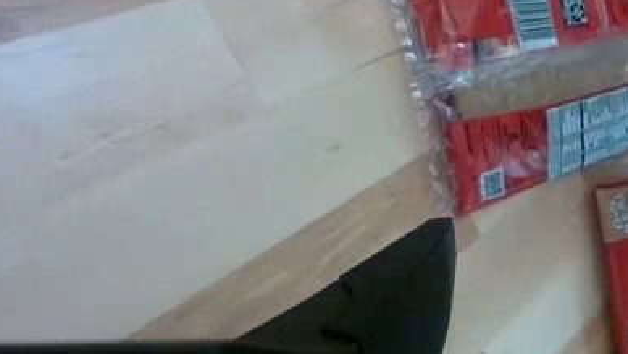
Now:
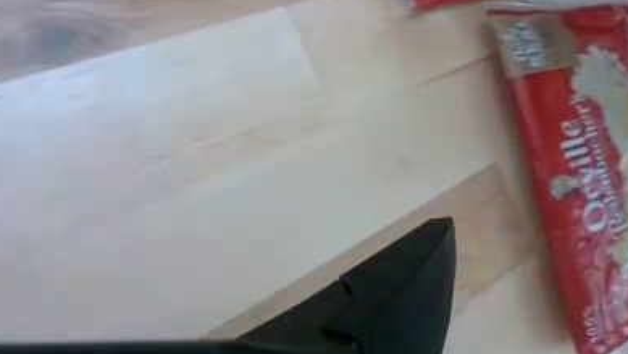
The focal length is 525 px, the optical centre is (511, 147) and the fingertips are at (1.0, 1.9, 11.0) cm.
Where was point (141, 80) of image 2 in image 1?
[37, 72]
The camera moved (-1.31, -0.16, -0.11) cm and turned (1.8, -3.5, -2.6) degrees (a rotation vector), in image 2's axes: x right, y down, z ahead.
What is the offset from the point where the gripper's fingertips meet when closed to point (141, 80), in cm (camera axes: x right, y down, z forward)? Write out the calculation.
Match in image 1: (37, 72)
Lens distortion: small
Without the rotation = (37, 72) rotated by (-1.8, 3.5, 2.6) degrees = (97, 73)
Shift in x = 97 - 141 = -44 px
Pixels from centre = 97 - 511 = -414 px
Depth = (focal length * move right - pixels from centre * move ahead) / shift = (525 * (-1.31) - (-414) * (-0.11)) / (-44) = (-687.75 - 45.54) / (-44) = -733.29 / (-44) = 16.7 cm
Right of the camera = (x - centre x) * depth / focal length = (141 - 511) * 16.7 / 525 = -11.8 cm
Down from the camera = (y - centre y) * depth / focal length = (80 - 147) * 16.7 / 525 = -2.1 cm
From the fingertips = (right, down, depth) - fingertips = (-11.8, -2.1, 16.7) - (1.0, 1.9, 11.0) = (-12.8, -4.0, 5.7) cm
Would the fingertips close on that exact spot? no
